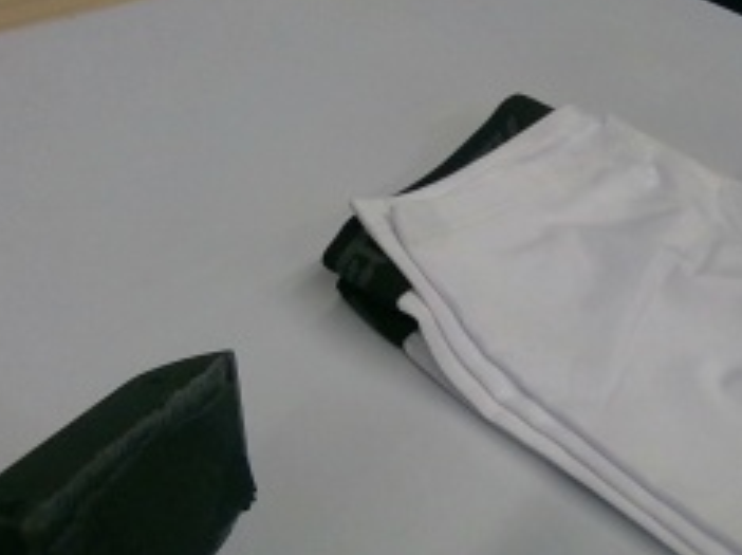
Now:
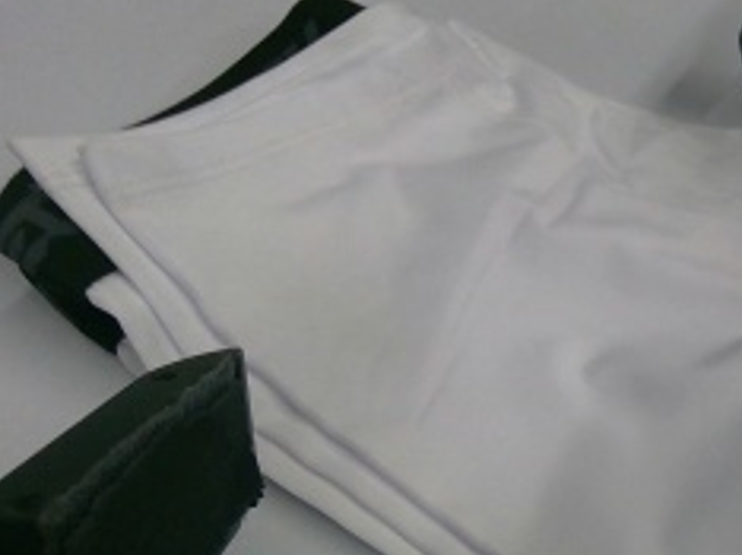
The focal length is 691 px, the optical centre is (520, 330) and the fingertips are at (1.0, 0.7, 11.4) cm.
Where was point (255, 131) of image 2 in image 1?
[481, 197]
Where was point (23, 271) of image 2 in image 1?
[343, 285]
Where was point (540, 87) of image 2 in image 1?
[678, 168]
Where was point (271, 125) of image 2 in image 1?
[491, 193]
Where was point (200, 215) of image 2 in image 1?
[449, 256]
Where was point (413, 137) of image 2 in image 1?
[588, 205]
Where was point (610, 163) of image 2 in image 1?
[734, 229]
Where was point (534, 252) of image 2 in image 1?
[681, 293]
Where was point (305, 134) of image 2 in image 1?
[512, 200]
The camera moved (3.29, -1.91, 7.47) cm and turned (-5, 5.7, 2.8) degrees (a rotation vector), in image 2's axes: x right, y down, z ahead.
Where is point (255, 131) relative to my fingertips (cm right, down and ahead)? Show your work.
Match in image 1: (481, 197)
Lens distortion: small
Corrected for the turn = (481, 197) rotated by (5, -5.7, -2.8) degrees = (402, 135)
Shift in x = 402 − 255 = 147 px
Pixels from centre = 402 − 520 = -118 px
Depth = (focal length × move right − pixels from centre × move ahead) / shift = (691 × 3.29 − (-118) × 7.47) / 147 = (2273.39 − (-881.46)) / 147 = 3154.85 / 147 = 21.5 cm
Right of the camera = (x − centre x) × depth / focal length = (255 − 520) × 21.5 / 691 = -8.2 cm
Down from the camera = (y − centre y) × depth / focal length = (131 − 330) × 21.5 / 691 = -6.2 cm
Offset = (right, down, depth) − fingertips = (-8.2, -6.2, 21.5) − (1.0, 0.7, 11.4) = (-9.2, -6.9, 10.1) cm
Is that point where the fingertips would close? no
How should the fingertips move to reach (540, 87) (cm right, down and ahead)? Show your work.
Match in image 1: (678, 168)
Lens distortion: small
Corrected for the turn = (678, 168) rotated by (5, -5.7, -2.8) degrees = (600, 100)
Shift in x = 600 − 540 = 60 px
Pixels from centre = 600 − 520 = 80 px
Depth = (focal length × move right − pixels from centre × move ahead) / shift = (691 × 3.29 − 80 × 7.47) / 60 = (2273.39 − 597.6) / 60 = 1675.79 / 60 = 27.9 cm
Right of the camera = (x − centre x) × depth / focal length = (540 − 520) × 27.9 / 691 = 0.8 cm
Down from the camera = (y − centre y) × depth / focal length = (87 − 330) × 27.9 / 691 = -9.8 cm
Offset = (right, down, depth) − fingertips = (0.8, -9.8, 27.9) − (1.0, 0.7, 11.4) = (-0.2, -10.5, 16.5) cm
Is that point where the fingertips would close? no
